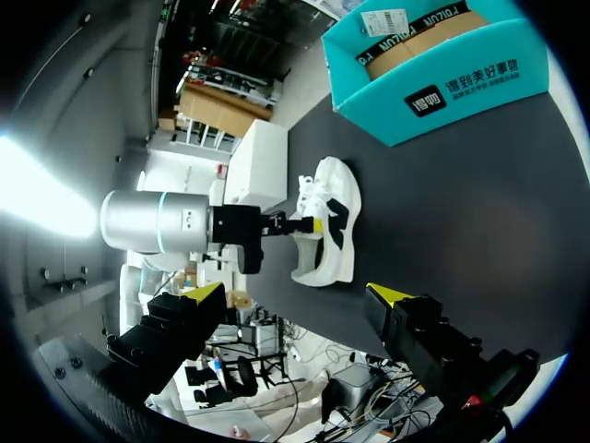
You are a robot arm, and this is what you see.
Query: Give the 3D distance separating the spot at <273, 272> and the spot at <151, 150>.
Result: 521.3 cm.
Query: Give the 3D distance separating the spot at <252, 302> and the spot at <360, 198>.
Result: 282.1 cm.
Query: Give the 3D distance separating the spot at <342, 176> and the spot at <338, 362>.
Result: 150.8 cm.
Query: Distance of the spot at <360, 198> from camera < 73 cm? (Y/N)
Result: Y.
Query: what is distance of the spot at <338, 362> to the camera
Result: 121.6 cm.
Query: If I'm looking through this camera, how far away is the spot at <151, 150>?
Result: 386.1 cm.
